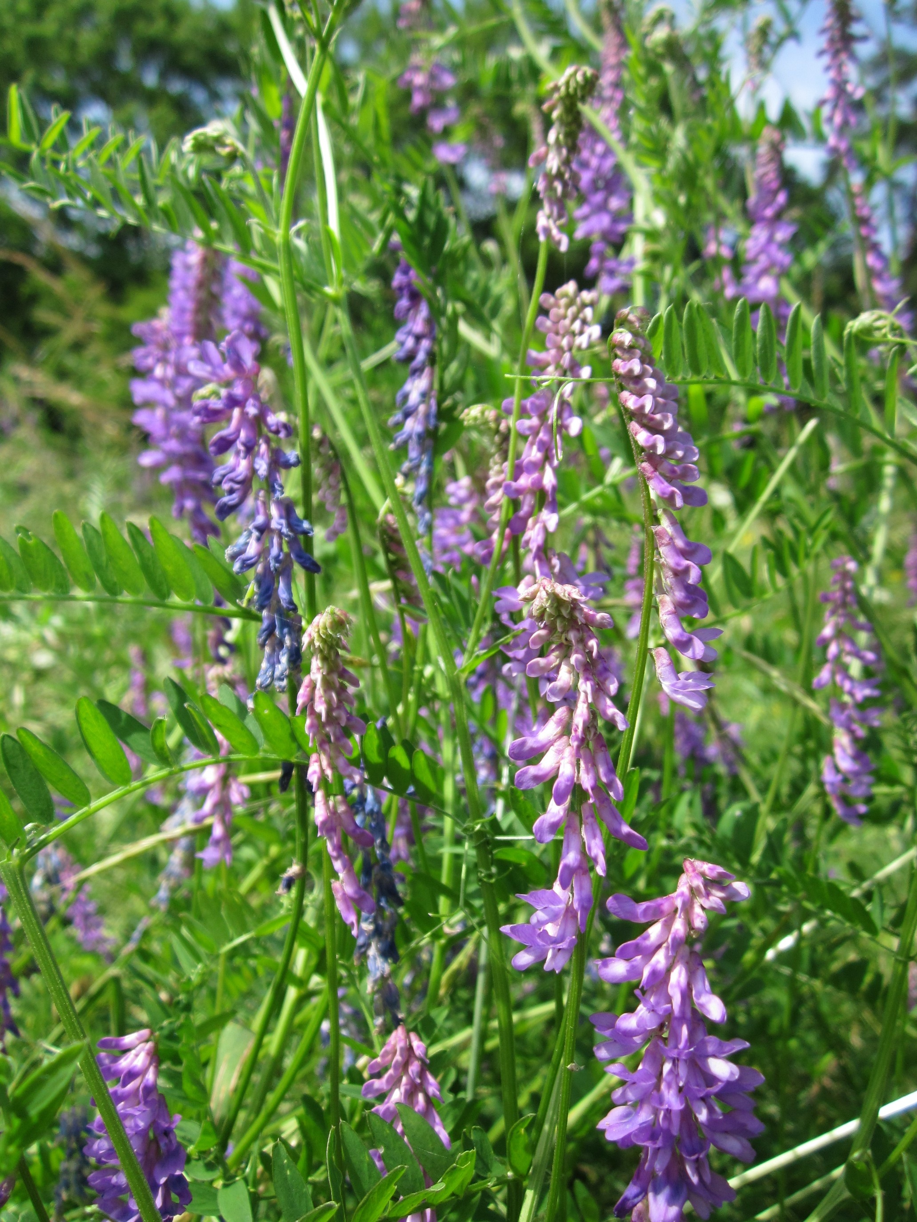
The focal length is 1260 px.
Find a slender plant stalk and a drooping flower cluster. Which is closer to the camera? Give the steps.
Slender plant stalk: pixel (510, 453), depth ≈ 30.4 cm
Drooping flower cluster: pixel (670, 495), depth ≈ 23.6 cm
Comparison: 23.6 < 30.4
Closer to the camera: drooping flower cluster
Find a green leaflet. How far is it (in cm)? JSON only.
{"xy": [55, 769], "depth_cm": 27.2}
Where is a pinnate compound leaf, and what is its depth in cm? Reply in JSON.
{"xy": [794, 347], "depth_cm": 30.6}
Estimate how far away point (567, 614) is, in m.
0.230
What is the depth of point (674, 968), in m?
0.233
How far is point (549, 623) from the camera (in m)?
0.232
